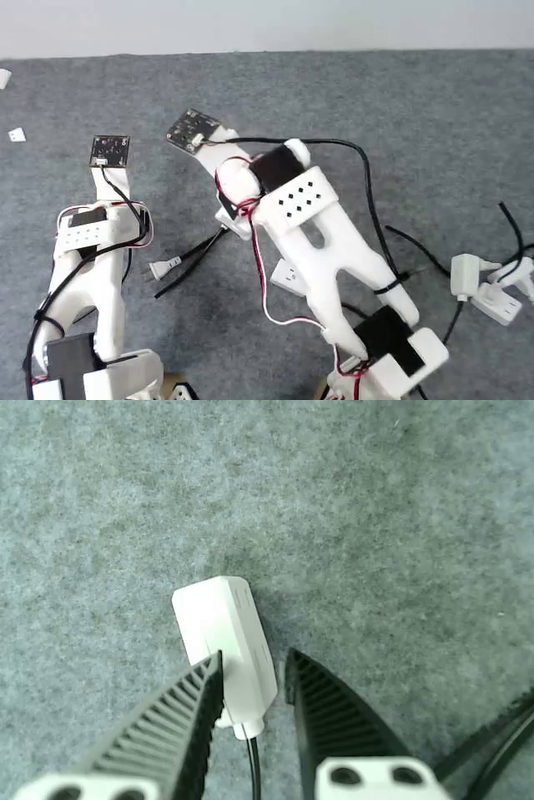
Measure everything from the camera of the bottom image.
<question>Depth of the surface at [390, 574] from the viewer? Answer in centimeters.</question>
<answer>About 14.8 cm.</answer>
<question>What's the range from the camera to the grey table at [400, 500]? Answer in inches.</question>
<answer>About 5.9 in from the camera.</answer>
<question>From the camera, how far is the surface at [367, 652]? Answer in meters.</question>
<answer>The depth is 0.148 m.</answer>
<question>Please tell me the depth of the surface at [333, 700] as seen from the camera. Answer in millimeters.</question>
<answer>Maybe 103 mm.</answer>
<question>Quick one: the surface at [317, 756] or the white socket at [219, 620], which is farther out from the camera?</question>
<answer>Probably the white socket at [219, 620].</answer>
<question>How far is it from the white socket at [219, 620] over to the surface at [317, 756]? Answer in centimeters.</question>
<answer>6.0 cm or so.</answer>
